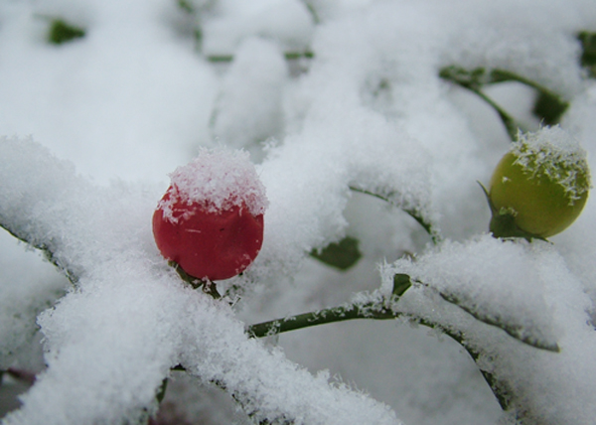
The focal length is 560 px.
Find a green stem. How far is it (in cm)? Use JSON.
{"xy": [320, 319], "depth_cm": 6.2}
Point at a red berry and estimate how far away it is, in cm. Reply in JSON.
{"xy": [212, 216], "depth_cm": 5.2}
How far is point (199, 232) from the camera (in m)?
0.053
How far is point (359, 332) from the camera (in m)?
0.089
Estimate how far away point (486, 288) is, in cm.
5.2
